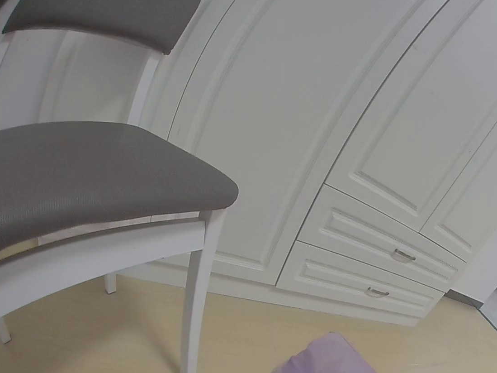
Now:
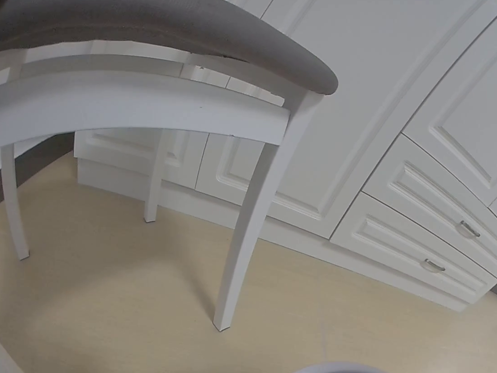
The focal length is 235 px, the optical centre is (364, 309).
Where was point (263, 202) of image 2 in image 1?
[201, 287]
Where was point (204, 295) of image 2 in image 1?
[169, 358]
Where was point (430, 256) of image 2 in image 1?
[372, 284]
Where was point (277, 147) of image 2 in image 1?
[201, 251]
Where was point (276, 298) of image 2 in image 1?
[233, 349]
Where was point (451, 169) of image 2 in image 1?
[376, 206]
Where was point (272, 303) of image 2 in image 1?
[230, 354]
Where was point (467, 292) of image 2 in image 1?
[416, 308]
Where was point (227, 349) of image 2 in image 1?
out of view
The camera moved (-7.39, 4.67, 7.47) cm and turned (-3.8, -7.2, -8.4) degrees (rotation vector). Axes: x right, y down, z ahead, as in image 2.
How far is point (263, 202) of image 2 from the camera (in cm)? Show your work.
In image 1: (201, 287)
Lens distortion: too large to triangulate
Depth: about 25.8 cm
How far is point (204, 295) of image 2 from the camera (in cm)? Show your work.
In image 1: (169, 358)
Lens distortion: too large to triangulate
Depth: about 42.9 cm
